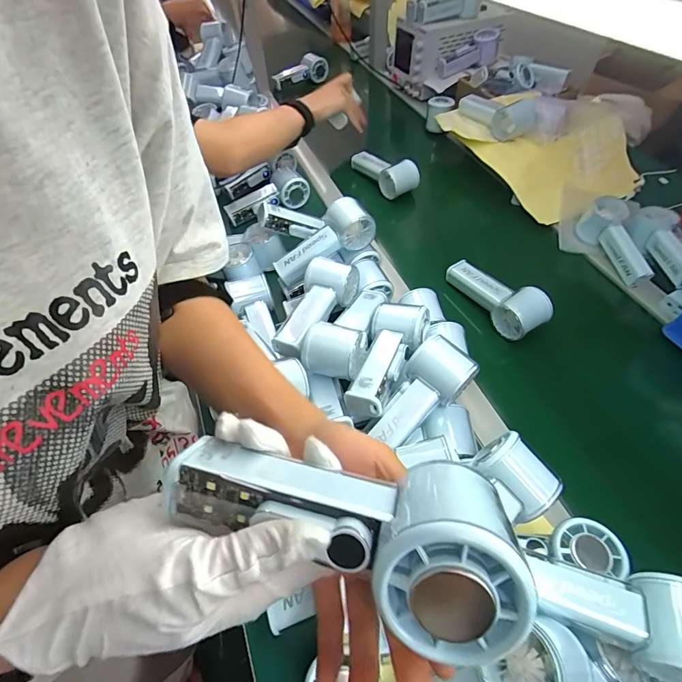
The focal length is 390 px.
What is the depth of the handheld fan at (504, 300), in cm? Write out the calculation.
Edges: (464, 259), (534, 330)
Physical size: about 14.5 cm
Size in pixels = sqrt((534 - 464)^2 + (330 - 259)^2) = 100 px
Depth = focal length * physical size / size in pixels = 390 * 14.5 / 100 = 56.5 cm
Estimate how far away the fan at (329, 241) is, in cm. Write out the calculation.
Edges: (286, 286), (364, 209)
Physical size: about 16.0 cm
Size in pixels = sqrt((364 - 286)^2 + (286 - 209)^2) = 110 px
Depth = focal length * physical size / size in pixels = 390 * 16.0 / 110 = 56.7 cm
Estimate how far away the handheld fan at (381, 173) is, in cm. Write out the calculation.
Edges: (351, 166), (420, 179)
Physical size: about 13.7 cm
Size in pixels = sqrt((420 - 351)^2 + (179 - 166)^2) = 70 px
Depth = focal length * physical size / size in pixels = 390 * 13.7 / 70 = 76.3 cm
